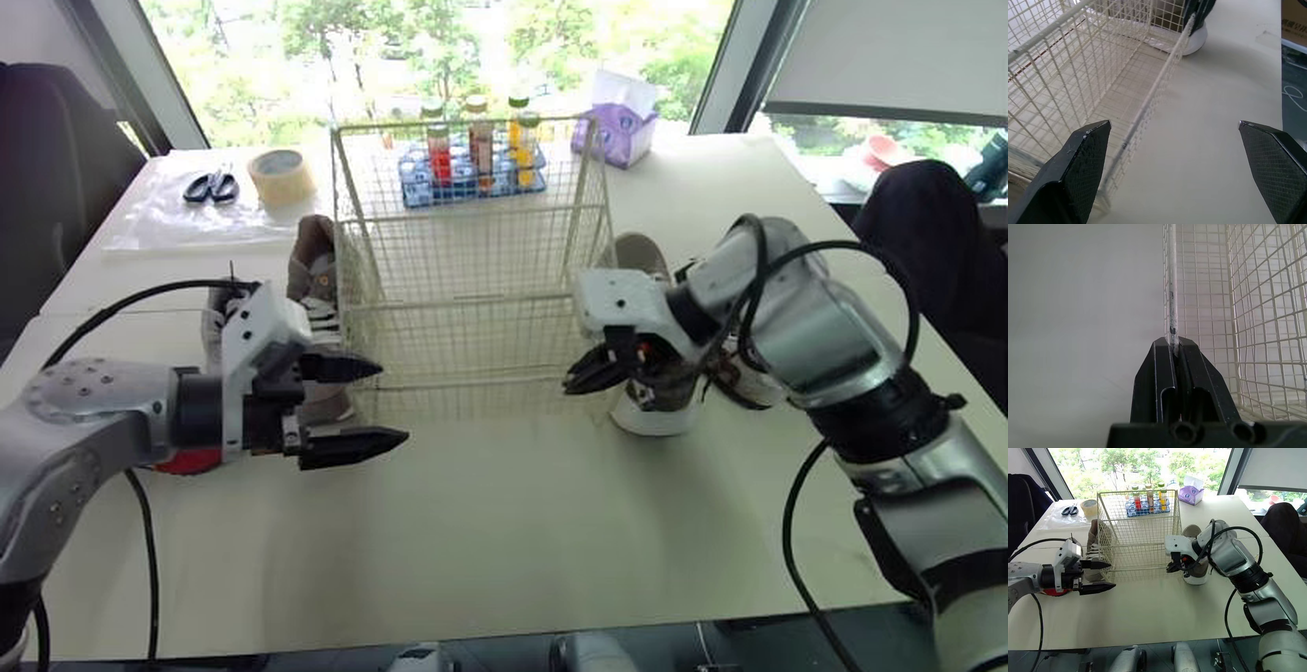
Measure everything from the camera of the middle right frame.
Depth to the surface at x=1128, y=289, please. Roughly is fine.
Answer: 19 centimetres
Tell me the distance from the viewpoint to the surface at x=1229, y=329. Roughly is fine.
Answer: 19 centimetres
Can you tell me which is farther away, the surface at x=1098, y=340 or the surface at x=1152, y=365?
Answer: The surface at x=1098, y=340
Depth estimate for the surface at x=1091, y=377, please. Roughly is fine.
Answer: 18 centimetres
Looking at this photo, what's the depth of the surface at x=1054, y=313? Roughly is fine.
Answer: 19 centimetres
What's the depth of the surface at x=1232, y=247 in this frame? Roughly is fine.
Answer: 20 centimetres
